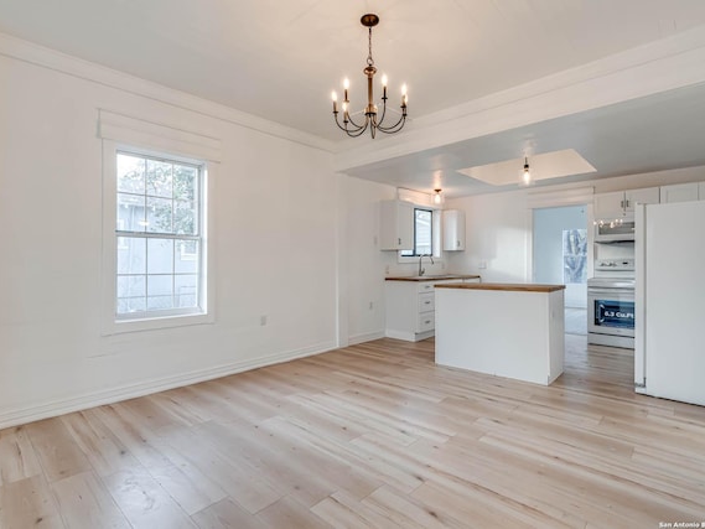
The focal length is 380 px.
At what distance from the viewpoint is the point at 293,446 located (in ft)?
7.88

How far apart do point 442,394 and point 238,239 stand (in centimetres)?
258

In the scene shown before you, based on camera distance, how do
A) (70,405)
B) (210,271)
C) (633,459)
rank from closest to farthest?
(633,459), (70,405), (210,271)

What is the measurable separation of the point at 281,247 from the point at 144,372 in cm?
187

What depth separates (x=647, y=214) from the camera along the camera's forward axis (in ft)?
10.4

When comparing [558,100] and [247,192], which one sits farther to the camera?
[247,192]

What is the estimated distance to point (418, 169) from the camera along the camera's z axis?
513 centimetres

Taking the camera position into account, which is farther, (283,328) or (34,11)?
(283,328)

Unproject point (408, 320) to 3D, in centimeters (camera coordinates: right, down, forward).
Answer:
(86, 85, 573)

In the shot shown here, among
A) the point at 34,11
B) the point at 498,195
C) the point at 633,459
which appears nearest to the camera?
the point at 633,459

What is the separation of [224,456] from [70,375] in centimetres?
166

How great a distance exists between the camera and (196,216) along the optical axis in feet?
12.7

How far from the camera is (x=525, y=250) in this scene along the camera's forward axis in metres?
6.49

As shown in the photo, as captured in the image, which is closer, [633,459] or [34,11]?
[633,459]

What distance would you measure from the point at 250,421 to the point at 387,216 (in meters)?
3.87

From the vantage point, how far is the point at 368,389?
11.4ft

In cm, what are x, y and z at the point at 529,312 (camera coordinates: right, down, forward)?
(172, 47, 359)

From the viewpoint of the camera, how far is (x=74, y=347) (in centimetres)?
309

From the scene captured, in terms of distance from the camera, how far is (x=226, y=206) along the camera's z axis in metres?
3.99

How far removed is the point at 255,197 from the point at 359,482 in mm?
3142

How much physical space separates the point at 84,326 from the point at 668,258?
4831 millimetres

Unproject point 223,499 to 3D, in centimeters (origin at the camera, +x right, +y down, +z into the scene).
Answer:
(-62, 114, 187)

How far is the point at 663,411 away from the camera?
2.82 metres
